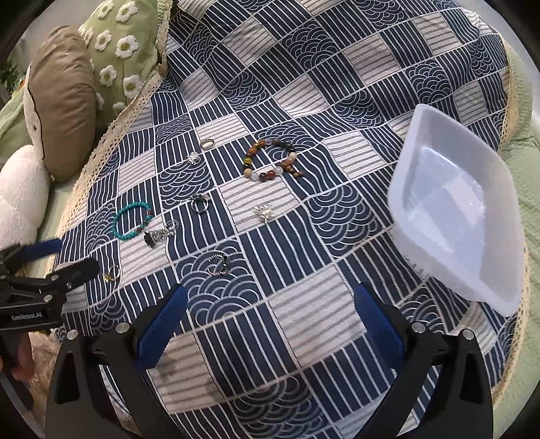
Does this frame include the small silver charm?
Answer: yes
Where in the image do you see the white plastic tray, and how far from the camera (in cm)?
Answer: (419, 142), 19 cm
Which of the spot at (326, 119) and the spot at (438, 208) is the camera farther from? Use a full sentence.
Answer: In this photo, of the spot at (326, 119) and the spot at (438, 208), the more distant one is the spot at (326, 119).
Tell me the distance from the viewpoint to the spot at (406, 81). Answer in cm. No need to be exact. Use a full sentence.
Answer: The range from the camera to the spot at (406, 81) is 22 cm.
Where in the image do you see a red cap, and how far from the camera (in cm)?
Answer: This image doesn't seem to have a red cap in it.
